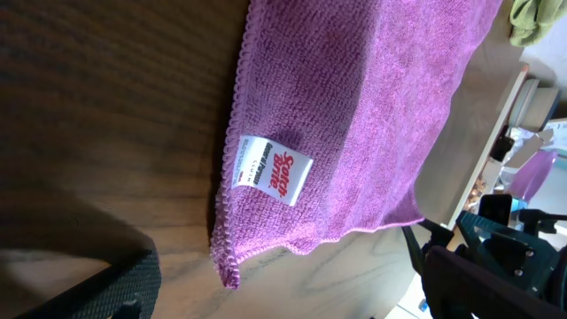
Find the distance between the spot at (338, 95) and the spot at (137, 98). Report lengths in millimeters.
74 mm
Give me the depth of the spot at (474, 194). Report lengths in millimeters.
1032 mm
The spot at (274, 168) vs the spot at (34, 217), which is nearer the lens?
the spot at (34, 217)
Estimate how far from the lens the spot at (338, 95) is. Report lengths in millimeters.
117 mm
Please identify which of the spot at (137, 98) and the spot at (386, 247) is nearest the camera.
the spot at (137, 98)
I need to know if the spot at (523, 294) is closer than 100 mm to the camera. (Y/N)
Y
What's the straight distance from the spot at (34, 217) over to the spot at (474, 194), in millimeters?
1222 mm
